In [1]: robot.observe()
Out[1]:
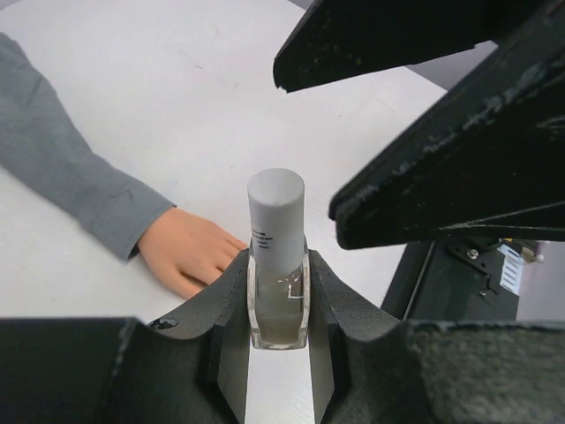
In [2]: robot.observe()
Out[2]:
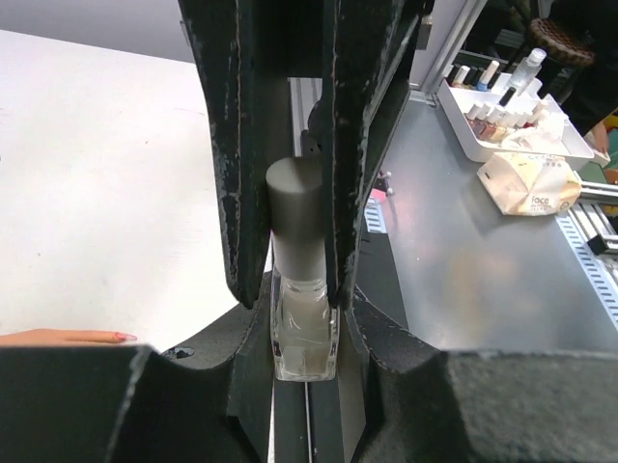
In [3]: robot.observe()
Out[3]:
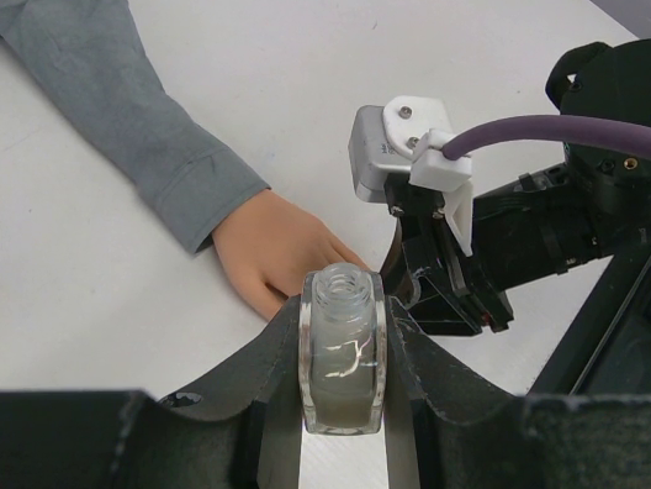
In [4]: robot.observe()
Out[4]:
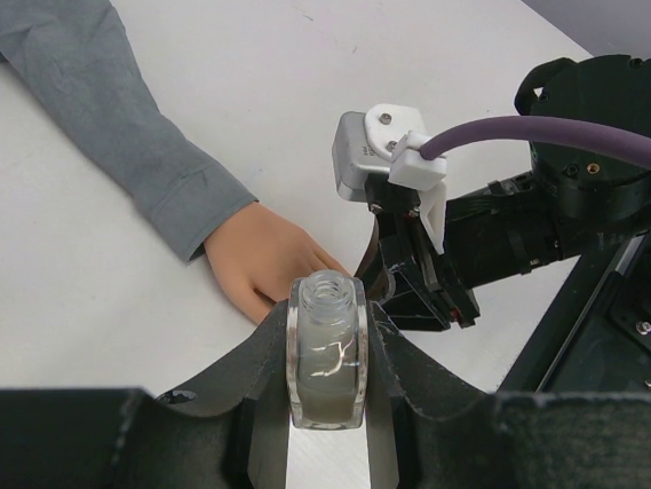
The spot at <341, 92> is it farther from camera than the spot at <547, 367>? Yes.
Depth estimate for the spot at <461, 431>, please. 1.7 inches.
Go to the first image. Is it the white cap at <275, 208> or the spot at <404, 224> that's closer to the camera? The spot at <404, 224>.
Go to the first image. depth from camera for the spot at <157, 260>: 14.2 inches.
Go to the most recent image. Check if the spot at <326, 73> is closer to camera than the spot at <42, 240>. No.
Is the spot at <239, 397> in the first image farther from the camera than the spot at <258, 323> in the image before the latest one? No.
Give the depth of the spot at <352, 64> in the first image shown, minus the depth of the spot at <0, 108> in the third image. -11.4 inches.
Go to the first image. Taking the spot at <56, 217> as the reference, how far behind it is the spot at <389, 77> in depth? 10.1 inches.
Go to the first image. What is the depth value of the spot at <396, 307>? 16.9 inches.
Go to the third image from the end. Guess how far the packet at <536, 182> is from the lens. 23.7 inches.
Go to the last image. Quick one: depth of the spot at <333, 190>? 17.5 inches.
